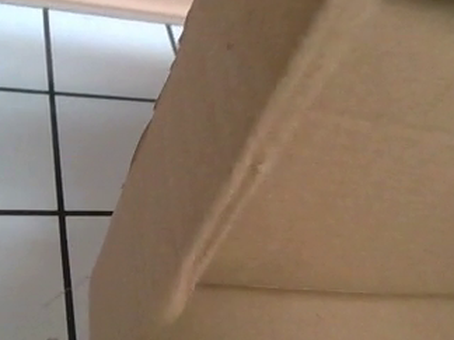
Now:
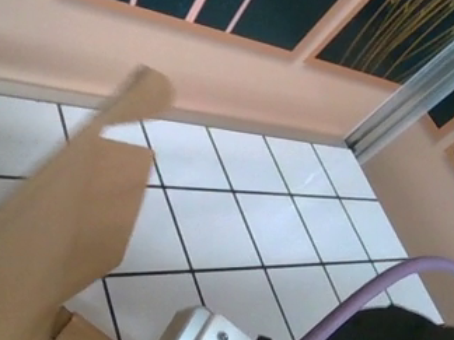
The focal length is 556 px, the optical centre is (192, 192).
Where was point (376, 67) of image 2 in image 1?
out of view
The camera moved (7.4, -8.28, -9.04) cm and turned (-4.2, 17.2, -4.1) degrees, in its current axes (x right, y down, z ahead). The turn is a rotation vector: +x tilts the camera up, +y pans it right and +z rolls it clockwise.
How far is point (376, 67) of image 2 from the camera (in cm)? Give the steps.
In image 1: out of view, so can't triangulate
Estimated depth ≈ 78.7 cm
